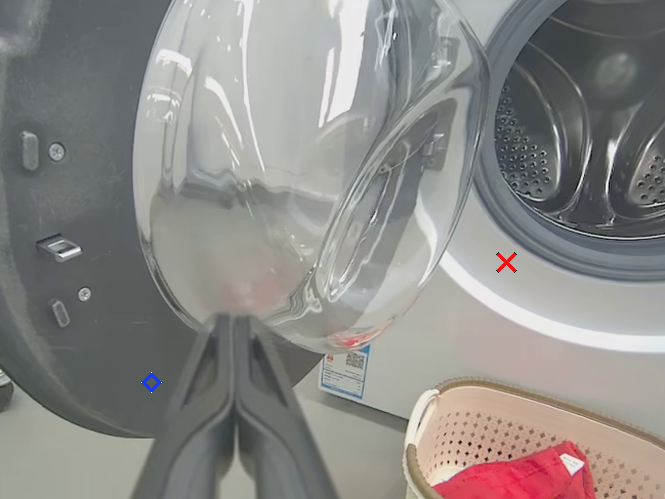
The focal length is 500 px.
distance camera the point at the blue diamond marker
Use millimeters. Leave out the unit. 290
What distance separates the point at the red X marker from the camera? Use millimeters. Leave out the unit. 618
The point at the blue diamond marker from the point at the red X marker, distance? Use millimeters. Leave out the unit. 451
